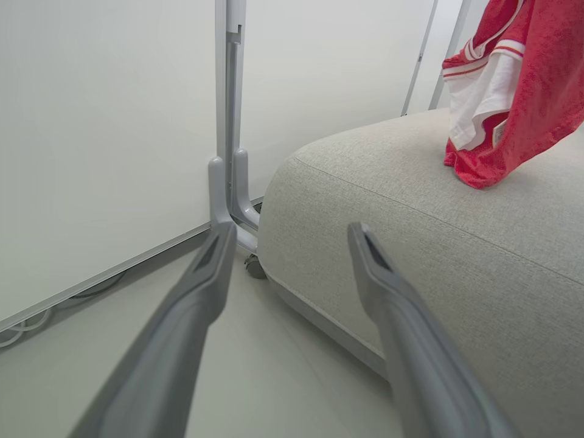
* **which nearer the point at (508, 164) or the point at (250, 368):** The point at (508, 164).
* **the point at (216, 65)/the point at (399, 171) farther from lens:** The point at (216, 65).
* **farther from viewpoint the point at (253, 87) vs the point at (188, 107):** The point at (253, 87).
* **viewer distance to the point at (448, 195):** 35.2 cm.
* **estimated 3D distance, the point at (250, 368) to the point at (448, 195):** 41.9 cm.
